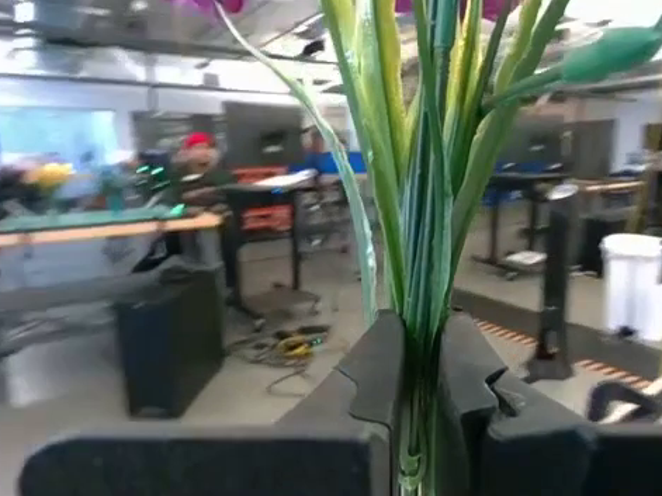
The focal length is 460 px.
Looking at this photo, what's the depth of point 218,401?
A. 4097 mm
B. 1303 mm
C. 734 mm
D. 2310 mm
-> D.
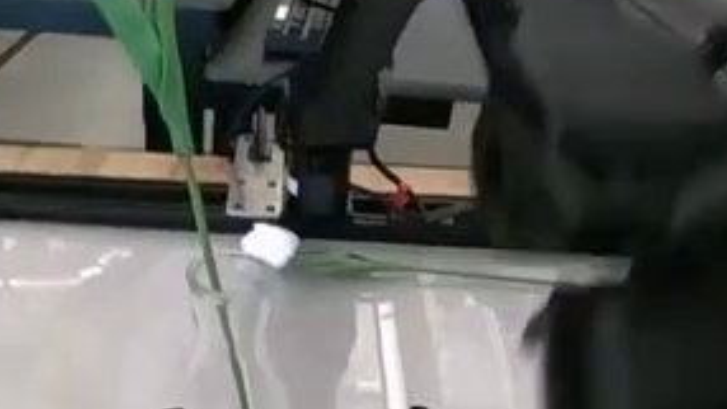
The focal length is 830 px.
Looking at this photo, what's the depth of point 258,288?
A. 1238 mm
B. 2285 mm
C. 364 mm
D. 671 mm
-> D.
